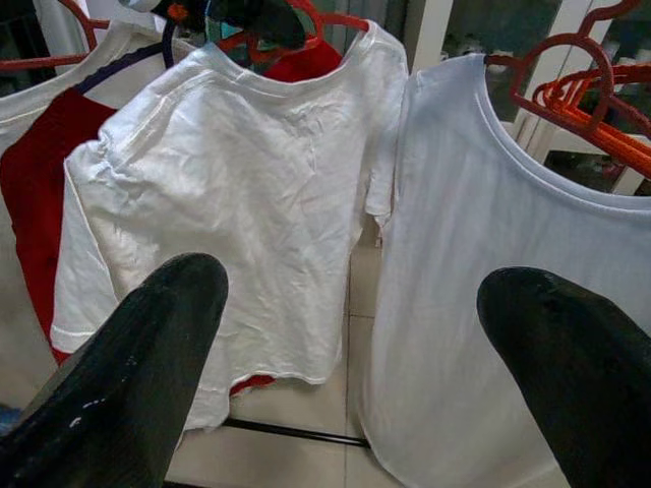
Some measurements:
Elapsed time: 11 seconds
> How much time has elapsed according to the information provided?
The elapsed time is 11 seconds.
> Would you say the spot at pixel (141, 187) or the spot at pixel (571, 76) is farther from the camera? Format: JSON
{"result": "spot at pixel (571, 76)"}
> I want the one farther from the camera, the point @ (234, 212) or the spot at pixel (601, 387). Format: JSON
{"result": "point @ (234, 212)"}
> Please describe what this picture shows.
The picture shows several garments, mostly white, on hangers above a tiled floor, with two dark gripper fingers extending into the foreground.
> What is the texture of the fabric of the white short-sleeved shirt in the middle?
The fabric appears wrinkled.
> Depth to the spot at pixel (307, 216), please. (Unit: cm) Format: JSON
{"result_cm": 49.6}
